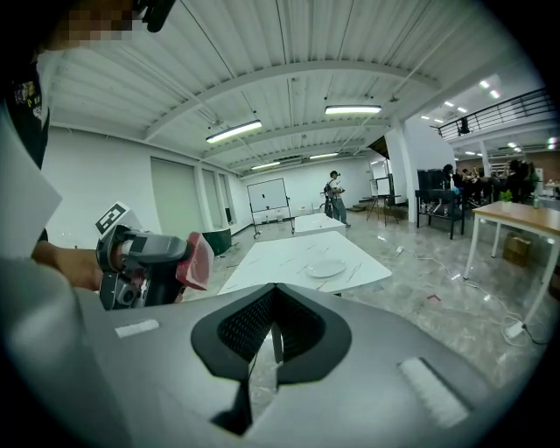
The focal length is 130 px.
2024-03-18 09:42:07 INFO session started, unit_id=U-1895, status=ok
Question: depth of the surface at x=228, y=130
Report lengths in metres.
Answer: 2.24 meters.

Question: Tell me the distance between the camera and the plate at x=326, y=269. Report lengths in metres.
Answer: 0.55 meters.

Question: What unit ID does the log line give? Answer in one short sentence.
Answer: The unit ID in the log line is U-1895.

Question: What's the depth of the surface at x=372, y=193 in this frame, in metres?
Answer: 3.37 meters.

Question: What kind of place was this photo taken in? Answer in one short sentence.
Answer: It was taken in a large indoor workspace with white walls and a shiny tiled floor.

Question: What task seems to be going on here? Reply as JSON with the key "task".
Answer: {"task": "using hand-held grippers to move a red and pink item, possibly to the table ahead"}

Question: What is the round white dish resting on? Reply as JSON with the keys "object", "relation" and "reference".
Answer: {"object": "round white dish", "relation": "on", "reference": "white table"}

